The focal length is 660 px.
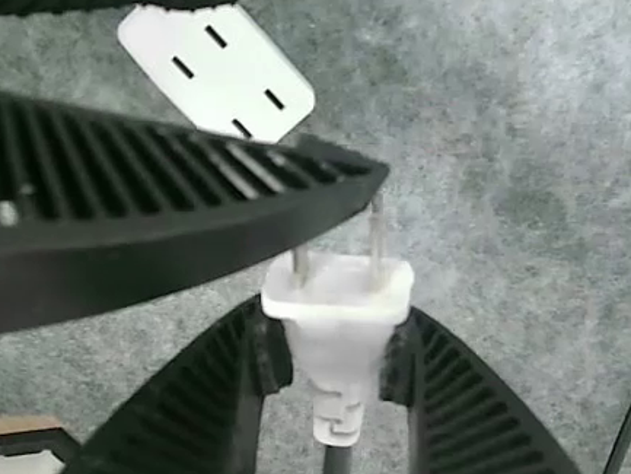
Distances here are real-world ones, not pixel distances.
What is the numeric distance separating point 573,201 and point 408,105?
0.215ft

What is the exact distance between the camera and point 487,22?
20.2 centimetres

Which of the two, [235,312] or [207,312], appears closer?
[235,312]

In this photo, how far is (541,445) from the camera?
0.091 m

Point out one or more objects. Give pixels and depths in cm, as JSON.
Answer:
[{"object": "white outlet socket", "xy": [217, 69], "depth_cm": 19.8}, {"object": "white two-prong plug", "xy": [334, 299], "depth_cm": 12.2}, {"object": "grey worktop", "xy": [550, 26], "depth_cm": 20.1}]

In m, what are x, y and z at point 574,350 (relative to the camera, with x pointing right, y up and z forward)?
(0.095, -0.042, 0.240)

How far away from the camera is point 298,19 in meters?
0.202

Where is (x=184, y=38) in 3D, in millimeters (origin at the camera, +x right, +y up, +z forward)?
(-38, 58, 195)

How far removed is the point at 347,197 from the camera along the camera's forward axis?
9.4 cm

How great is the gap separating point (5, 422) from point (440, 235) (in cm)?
16.5

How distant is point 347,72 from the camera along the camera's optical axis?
0.205m

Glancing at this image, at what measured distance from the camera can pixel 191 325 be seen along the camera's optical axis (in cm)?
23.4

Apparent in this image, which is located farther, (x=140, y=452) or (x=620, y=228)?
(x=620, y=228)

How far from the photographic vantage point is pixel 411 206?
0.712 ft

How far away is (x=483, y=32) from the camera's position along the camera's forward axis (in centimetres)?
20.3

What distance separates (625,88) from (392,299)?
13.4cm

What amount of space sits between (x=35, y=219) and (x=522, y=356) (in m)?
0.206

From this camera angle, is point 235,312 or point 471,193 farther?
point 471,193
